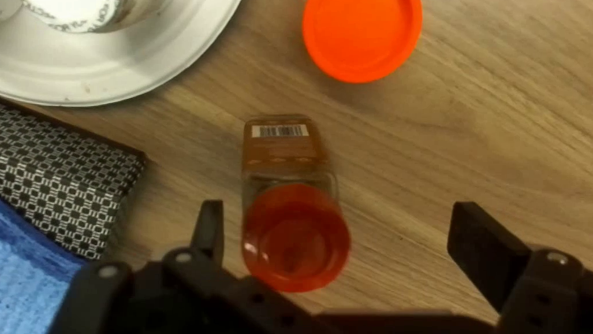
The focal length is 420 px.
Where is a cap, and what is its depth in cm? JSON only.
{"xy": [362, 18], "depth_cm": 18.4}
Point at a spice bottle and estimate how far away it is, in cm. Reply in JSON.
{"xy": [295, 242], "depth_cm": 16.5}
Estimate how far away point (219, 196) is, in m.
0.281
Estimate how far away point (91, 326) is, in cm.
8.8
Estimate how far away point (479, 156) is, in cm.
26.7
